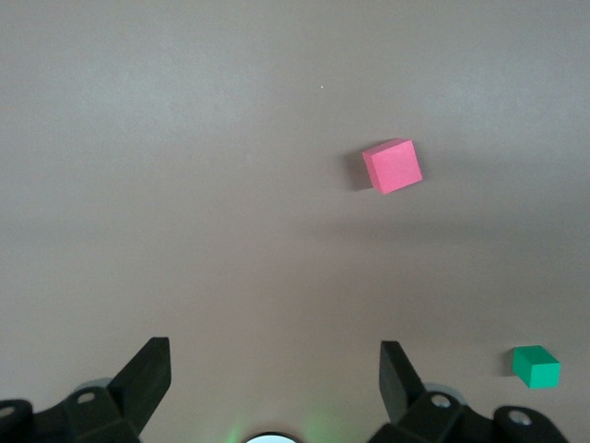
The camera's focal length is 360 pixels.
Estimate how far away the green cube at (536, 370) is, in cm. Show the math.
Real size ≈ 7.3 cm
Edges: (536, 345), (536, 388)
Apparent size = 388 - 345 = 43 px
Distance = focal length · real size / apparent size = 360 · 7.3 / 43 = 61.1 cm
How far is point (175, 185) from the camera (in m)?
0.555
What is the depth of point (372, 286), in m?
0.609
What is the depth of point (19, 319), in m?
0.612
